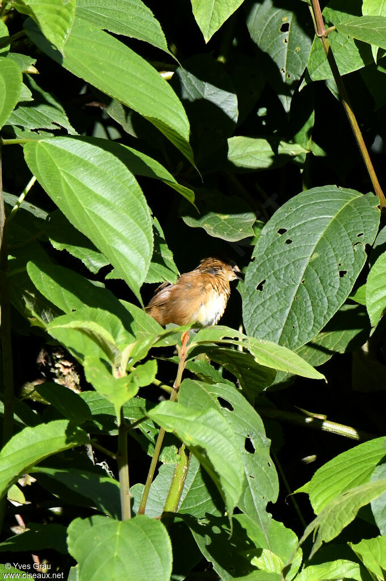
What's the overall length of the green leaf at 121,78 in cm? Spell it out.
nineteen centimetres
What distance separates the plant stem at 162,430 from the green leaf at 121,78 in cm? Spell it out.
thirty-one centimetres
